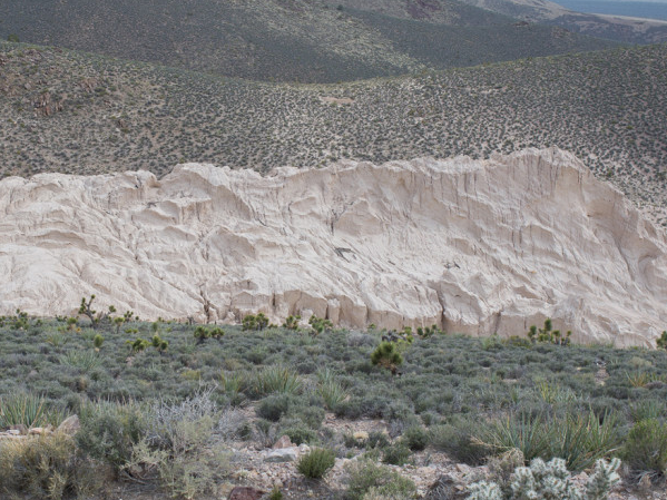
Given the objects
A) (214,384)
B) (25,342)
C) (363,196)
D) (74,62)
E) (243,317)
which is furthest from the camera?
(74,62)

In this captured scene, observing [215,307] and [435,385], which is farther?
[215,307]

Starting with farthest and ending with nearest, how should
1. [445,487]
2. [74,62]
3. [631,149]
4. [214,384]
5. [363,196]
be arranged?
1. [74,62]
2. [631,149]
3. [363,196]
4. [214,384]
5. [445,487]

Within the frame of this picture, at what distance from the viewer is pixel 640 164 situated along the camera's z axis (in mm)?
36169

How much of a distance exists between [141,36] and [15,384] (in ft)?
234

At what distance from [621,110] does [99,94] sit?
2812cm

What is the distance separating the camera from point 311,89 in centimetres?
4371

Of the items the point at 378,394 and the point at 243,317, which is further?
the point at 243,317

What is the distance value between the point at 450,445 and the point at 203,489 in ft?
10.1

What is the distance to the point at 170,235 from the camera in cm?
2348

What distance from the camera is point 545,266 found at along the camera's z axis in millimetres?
25698

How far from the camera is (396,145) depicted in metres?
36.1

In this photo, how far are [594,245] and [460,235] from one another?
15.0 feet

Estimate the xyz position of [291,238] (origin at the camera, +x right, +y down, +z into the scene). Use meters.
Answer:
(-1.41, -0.37, 24.28)

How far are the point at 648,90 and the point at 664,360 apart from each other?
3157 cm

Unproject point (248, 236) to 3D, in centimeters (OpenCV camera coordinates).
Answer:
(-272, -43, 2361)

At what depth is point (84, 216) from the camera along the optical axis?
75.2ft

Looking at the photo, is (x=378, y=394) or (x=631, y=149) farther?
(x=631, y=149)

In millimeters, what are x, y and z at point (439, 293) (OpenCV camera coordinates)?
(3226, 1342, 23583)

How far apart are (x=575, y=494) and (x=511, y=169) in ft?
70.0

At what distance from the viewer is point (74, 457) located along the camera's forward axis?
24.8 feet

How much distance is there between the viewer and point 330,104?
134 ft

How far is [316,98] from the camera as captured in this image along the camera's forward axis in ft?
136
